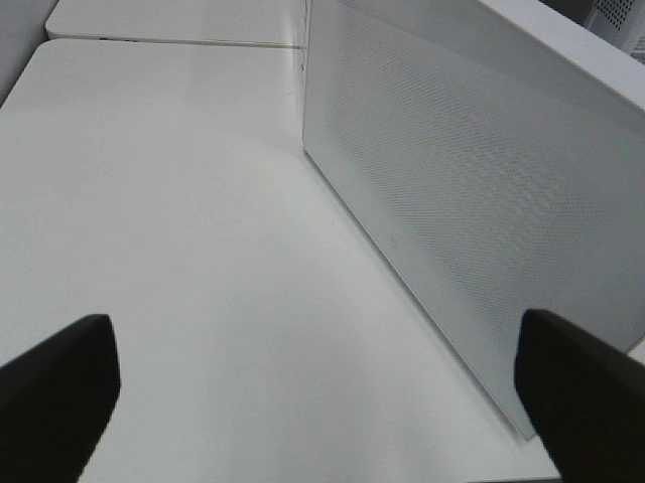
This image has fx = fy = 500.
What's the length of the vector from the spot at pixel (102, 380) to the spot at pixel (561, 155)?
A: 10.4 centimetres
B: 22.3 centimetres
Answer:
B
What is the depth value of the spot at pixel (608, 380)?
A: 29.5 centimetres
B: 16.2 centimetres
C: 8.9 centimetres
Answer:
C
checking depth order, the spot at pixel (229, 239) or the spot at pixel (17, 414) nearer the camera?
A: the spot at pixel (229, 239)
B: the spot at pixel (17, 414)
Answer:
B
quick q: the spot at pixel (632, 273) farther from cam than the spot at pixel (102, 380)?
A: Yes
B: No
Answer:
A
